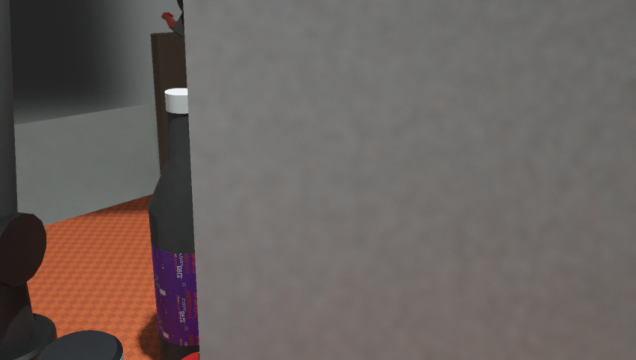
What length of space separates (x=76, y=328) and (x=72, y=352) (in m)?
0.239

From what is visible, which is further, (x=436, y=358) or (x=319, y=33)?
(x=436, y=358)

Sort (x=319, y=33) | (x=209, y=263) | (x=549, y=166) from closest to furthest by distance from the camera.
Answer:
(x=549, y=166) → (x=319, y=33) → (x=209, y=263)

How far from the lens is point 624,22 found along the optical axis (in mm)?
227

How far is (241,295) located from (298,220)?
0.268 ft

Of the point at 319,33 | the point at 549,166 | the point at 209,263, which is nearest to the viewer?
the point at 549,166

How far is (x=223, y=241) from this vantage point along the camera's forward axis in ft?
1.187

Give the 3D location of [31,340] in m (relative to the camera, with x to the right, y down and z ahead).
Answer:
(-0.303, 0.170, 0.552)

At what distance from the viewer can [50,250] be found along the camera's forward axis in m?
0.793

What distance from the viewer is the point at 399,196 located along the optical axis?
0.297 m

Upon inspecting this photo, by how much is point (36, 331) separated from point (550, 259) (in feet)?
1.748

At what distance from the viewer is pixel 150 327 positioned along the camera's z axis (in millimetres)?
636

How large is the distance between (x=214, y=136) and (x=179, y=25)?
51.7cm

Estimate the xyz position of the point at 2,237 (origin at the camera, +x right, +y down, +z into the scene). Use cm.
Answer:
(-29.1, 5.3, 48.2)

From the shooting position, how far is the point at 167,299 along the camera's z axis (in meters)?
0.531

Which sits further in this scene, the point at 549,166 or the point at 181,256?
the point at 181,256

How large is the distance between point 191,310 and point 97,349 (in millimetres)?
124

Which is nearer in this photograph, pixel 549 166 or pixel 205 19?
pixel 549 166

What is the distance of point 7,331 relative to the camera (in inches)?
20.78

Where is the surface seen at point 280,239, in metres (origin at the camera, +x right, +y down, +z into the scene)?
(-0.025, 0.039, 0.341)

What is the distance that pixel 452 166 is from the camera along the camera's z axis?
10.98 inches

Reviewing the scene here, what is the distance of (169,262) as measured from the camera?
51.3 centimetres
